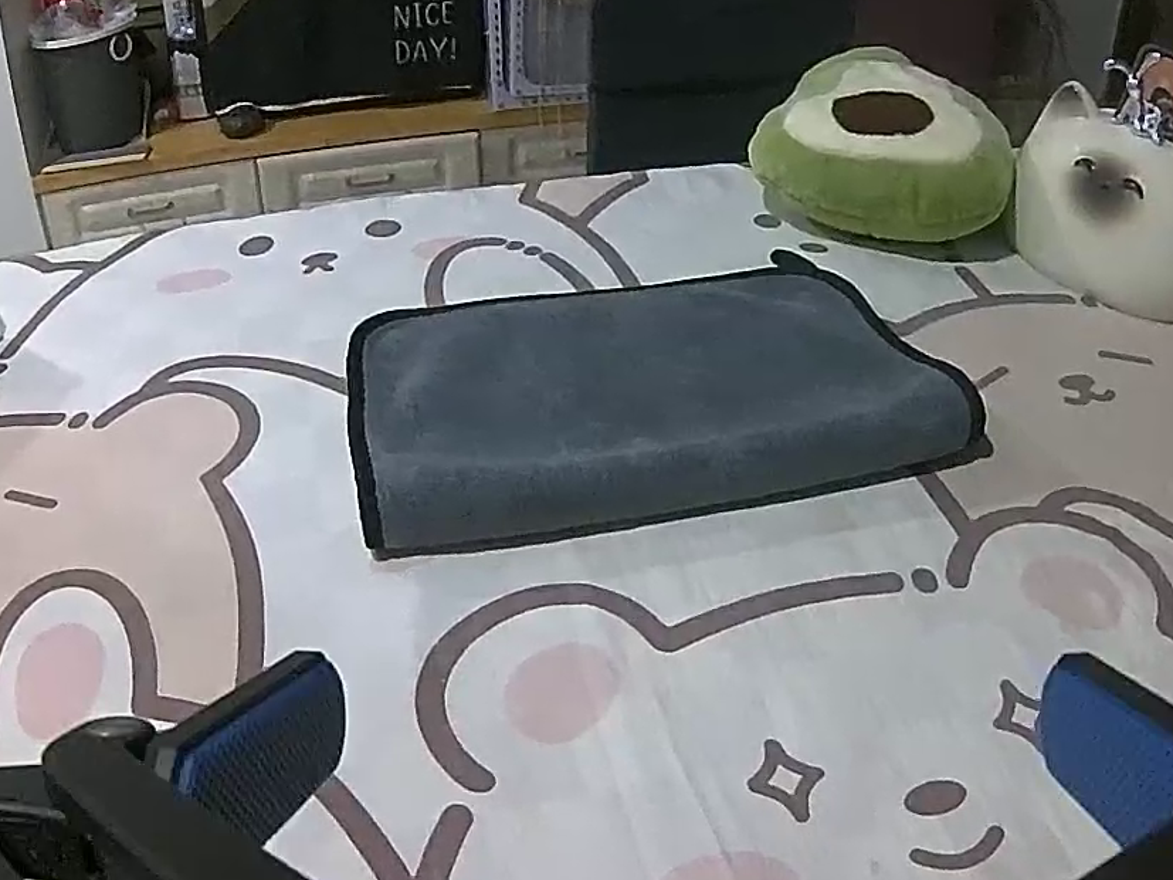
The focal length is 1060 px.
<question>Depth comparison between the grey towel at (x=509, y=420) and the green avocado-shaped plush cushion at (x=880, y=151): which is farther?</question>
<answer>That would be the green avocado-shaped plush cushion.</answer>
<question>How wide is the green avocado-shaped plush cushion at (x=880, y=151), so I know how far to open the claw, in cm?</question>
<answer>That'd be about 16 cm.</answer>
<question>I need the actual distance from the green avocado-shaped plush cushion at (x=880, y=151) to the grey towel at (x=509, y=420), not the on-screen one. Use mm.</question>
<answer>Around 305 mm, point to point.</answer>
